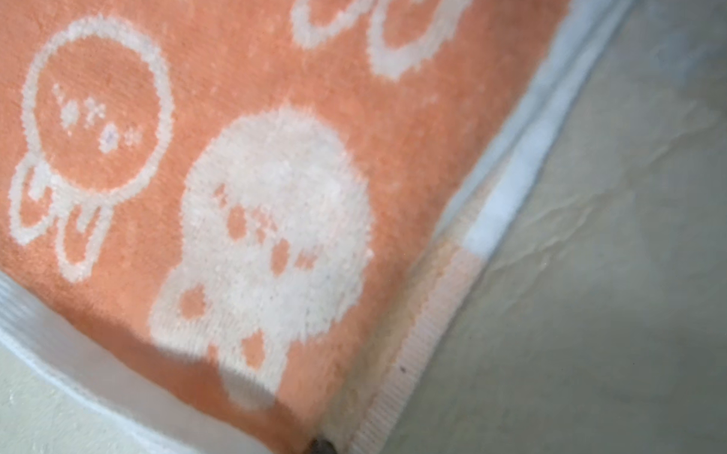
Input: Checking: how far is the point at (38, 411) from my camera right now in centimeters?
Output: 10.6
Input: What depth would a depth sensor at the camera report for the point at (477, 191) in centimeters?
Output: 9.3
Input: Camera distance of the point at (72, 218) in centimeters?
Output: 10.1
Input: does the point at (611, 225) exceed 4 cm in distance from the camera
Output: Yes
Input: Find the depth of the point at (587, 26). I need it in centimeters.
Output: 9.1
